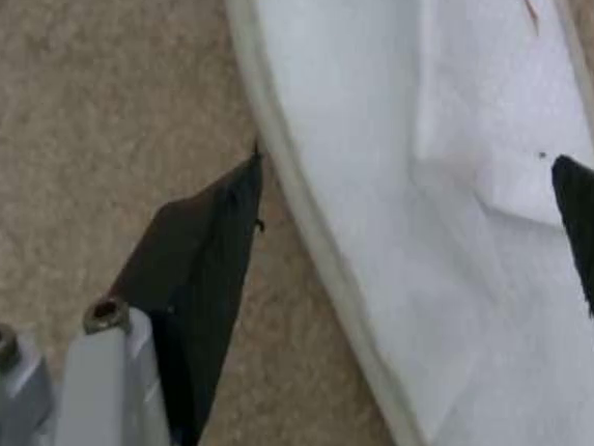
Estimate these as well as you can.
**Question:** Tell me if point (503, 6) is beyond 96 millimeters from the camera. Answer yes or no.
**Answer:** Yes

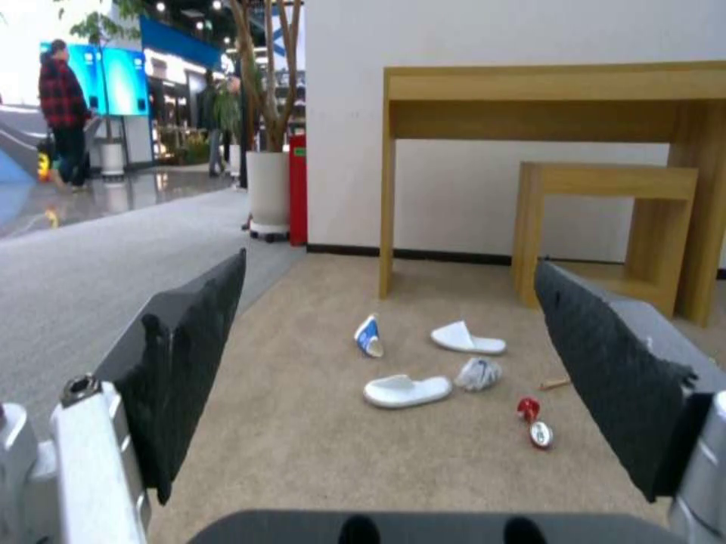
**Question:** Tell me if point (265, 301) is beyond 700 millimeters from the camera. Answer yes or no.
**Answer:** Yes

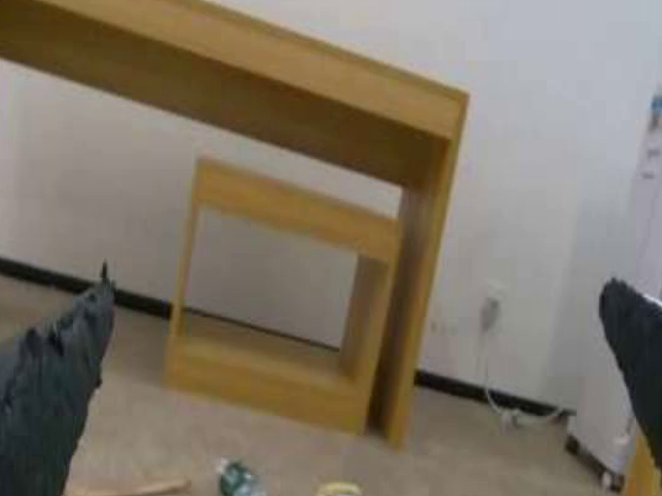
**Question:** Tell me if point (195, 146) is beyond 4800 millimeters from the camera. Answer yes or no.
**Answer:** No

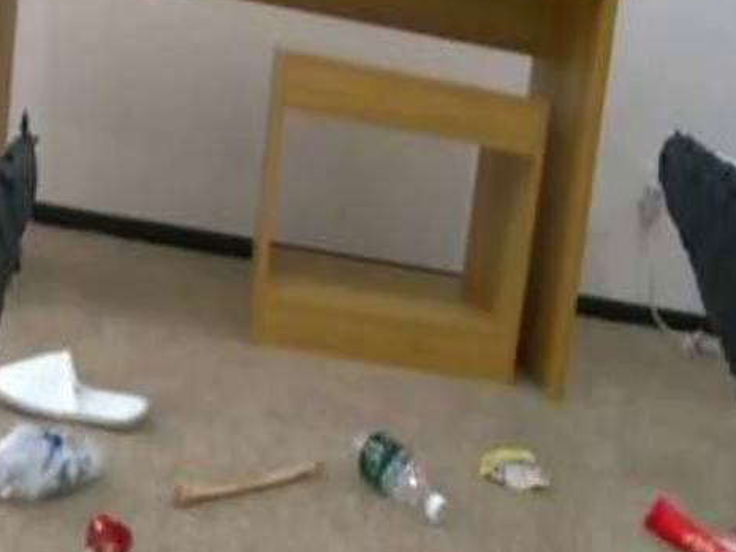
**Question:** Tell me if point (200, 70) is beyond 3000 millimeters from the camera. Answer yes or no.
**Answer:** No

